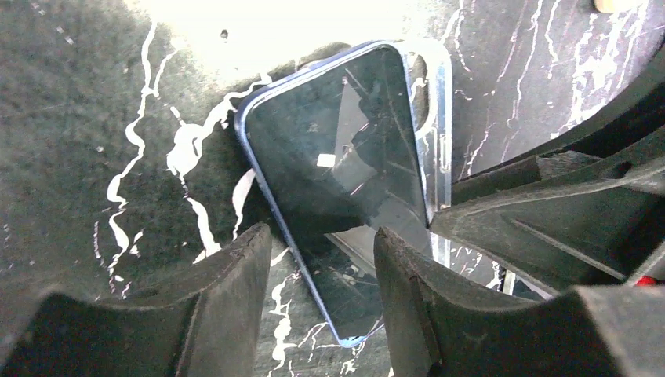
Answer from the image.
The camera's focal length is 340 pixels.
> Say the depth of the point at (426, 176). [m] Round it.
Approx. 0.18 metres.
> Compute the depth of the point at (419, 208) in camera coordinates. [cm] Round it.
Approx. 18 centimetres.
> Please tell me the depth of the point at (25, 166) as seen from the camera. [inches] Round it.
Approx. 4 inches.
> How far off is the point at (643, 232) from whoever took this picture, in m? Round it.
Approx. 0.13 metres.
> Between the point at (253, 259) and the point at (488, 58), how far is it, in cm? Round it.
Approx. 16 centimetres.
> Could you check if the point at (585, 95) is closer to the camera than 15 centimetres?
No.
